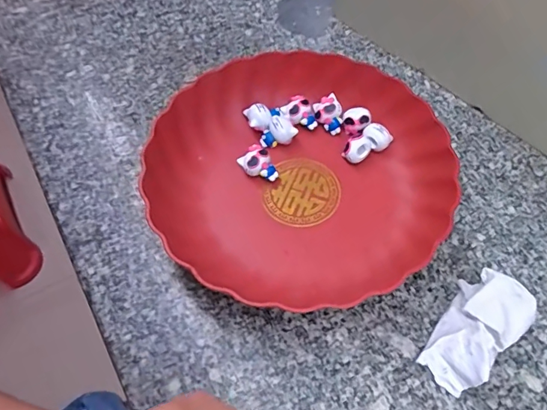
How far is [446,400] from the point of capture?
0.302m

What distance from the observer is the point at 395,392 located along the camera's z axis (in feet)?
1.004

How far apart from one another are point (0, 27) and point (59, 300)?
0.810 meters

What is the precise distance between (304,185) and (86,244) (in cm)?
18.6

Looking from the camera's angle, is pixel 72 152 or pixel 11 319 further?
pixel 11 319

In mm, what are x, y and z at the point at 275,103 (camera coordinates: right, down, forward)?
(2, -96, 428)

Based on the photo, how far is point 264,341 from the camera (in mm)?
328

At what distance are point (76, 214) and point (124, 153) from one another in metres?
0.071

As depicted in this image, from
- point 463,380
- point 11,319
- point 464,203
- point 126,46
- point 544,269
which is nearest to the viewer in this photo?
point 463,380

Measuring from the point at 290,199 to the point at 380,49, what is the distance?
0.224m

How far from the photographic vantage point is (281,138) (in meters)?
0.408

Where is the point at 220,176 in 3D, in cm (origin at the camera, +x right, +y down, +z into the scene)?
(-4.6, -2.5, 40.1)

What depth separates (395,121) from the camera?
1.329ft

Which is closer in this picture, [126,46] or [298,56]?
[298,56]

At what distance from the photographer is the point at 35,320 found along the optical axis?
1142mm

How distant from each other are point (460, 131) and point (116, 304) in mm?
348

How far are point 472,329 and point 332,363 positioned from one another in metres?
0.103

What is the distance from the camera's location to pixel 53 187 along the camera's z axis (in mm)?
403

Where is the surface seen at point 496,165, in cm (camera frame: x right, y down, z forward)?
(21.0, -3.7, 40.7)

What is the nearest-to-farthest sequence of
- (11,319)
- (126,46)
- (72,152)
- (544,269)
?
(544,269), (72,152), (126,46), (11,319)

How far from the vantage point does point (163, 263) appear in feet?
1.190

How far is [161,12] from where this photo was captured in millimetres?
530
